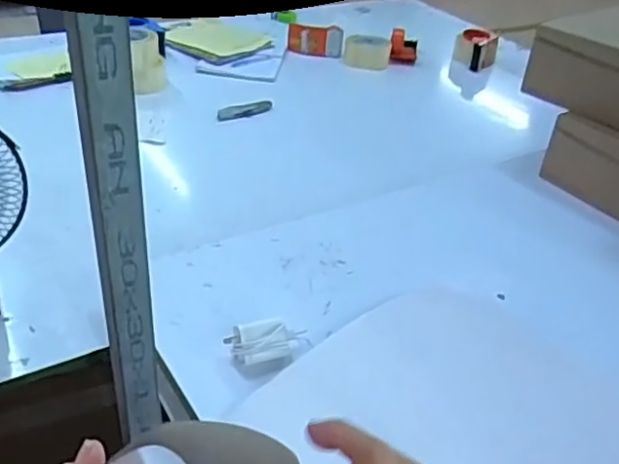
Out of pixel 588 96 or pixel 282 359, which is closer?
pixel 282 359

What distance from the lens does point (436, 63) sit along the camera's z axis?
71.72 inches

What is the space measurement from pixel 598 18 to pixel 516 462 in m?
1.100

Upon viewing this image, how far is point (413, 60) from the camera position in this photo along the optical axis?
1.802 metres

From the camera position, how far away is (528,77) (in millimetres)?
1229

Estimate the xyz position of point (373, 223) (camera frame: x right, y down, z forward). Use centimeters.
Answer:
(11.3, -1.5, 114.4)

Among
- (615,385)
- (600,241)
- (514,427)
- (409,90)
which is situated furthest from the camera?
(409,90)

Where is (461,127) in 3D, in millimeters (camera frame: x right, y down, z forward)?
(334, -230, 1426)

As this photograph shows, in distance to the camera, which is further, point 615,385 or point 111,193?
point 615,385

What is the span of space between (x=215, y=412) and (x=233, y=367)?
6.9 centimetres

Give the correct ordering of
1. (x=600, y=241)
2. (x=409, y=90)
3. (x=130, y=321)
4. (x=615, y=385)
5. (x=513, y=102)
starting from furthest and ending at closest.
(x=513, y=102), (x=409, y=90), (x=600, y=241), (x=615, y=385), (x=130, y=321)

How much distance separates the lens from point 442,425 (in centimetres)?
68.8

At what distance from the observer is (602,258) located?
3.378 ft

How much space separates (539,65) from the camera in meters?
1.203

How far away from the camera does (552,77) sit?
1.192 m

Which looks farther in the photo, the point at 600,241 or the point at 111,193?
the point at 600,241

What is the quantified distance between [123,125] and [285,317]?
48.4 cm

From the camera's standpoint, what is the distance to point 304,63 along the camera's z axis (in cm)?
168.2

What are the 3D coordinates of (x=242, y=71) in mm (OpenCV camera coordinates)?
(-166, -396, 1591)

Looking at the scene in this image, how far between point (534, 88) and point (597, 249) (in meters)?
0.353

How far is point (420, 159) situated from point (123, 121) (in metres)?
0.945

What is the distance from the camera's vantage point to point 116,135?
397 mm

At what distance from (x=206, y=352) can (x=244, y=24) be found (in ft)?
4.114
